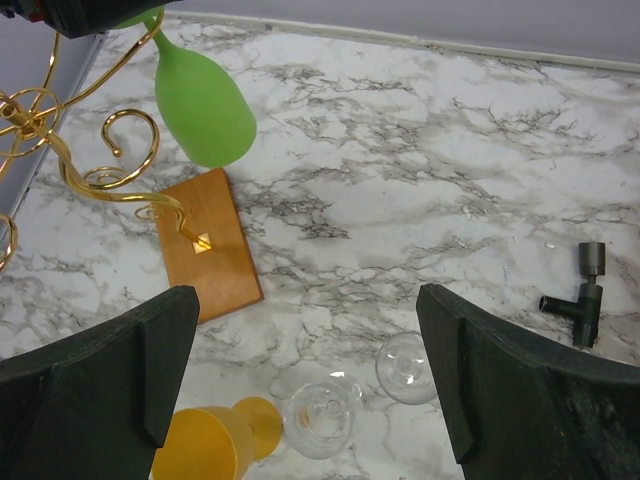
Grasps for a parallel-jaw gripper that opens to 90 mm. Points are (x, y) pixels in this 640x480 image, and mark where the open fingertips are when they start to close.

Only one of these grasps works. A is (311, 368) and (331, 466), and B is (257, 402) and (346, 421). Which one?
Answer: A

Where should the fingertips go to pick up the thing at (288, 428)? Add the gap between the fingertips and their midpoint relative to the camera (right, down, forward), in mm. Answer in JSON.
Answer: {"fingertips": [[294, 379], [356, 455]], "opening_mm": 83, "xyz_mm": [1, 155, 349]}

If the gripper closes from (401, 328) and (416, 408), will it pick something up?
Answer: Yes

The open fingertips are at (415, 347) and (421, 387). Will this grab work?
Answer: No

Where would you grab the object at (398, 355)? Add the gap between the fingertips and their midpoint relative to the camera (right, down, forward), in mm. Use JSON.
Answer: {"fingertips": [[394, 330], [417, 409]], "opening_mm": 90, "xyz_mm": [96, 146, 451]}

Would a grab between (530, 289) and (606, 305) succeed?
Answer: Yes

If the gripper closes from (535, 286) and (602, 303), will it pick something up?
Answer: Yes

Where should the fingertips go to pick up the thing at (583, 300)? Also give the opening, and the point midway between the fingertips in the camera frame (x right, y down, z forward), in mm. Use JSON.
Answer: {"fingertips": [[567, 291], [605, 300]], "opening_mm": 42, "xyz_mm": [323, 66, 476]}

